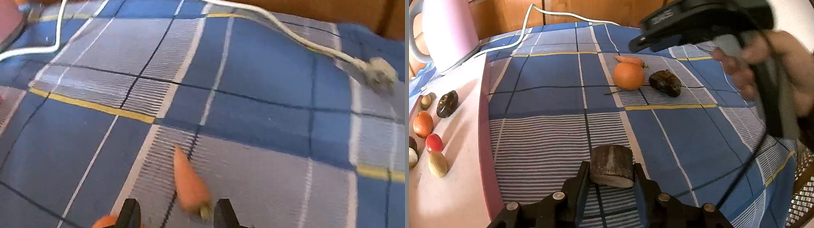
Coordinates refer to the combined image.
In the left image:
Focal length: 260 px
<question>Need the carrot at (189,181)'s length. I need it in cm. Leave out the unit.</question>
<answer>4.7</answer>
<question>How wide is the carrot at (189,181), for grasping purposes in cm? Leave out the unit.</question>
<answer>2.0</answer>
